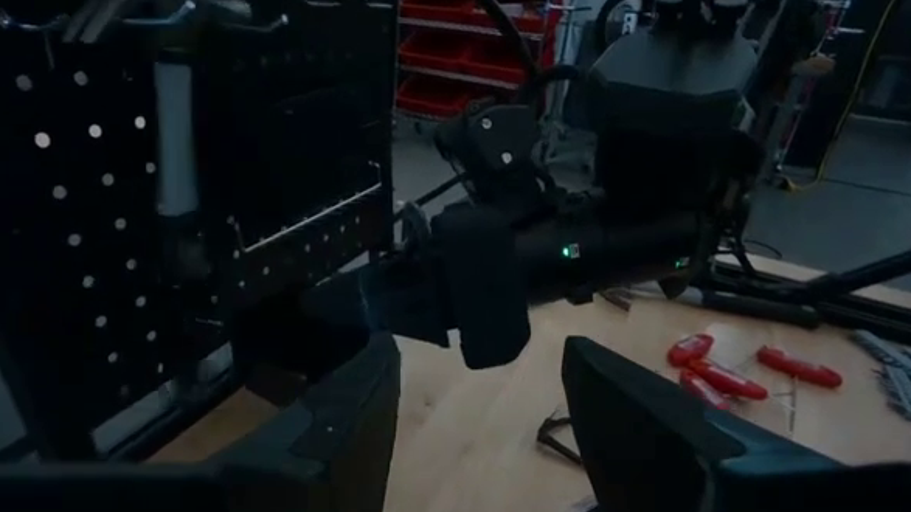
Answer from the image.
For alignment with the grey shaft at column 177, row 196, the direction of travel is left.
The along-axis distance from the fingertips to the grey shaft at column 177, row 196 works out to 11.2 inches.
